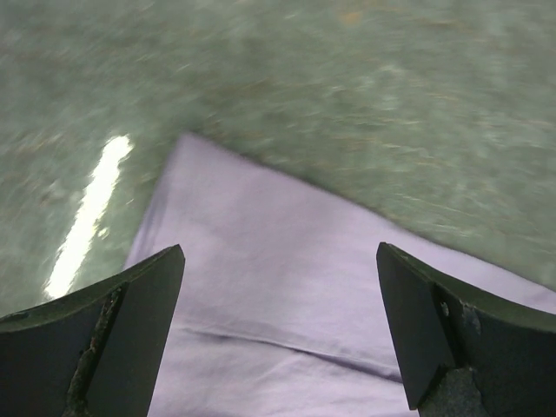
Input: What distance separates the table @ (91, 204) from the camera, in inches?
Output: 9.1 in
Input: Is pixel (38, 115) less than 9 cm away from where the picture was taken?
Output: no
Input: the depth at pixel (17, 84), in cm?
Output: 20.6 cm
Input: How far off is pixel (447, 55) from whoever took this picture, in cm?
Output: 30.3 cm
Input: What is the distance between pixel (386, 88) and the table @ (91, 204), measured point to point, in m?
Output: 0.248 m
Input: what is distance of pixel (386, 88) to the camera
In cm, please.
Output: 28.9 cm
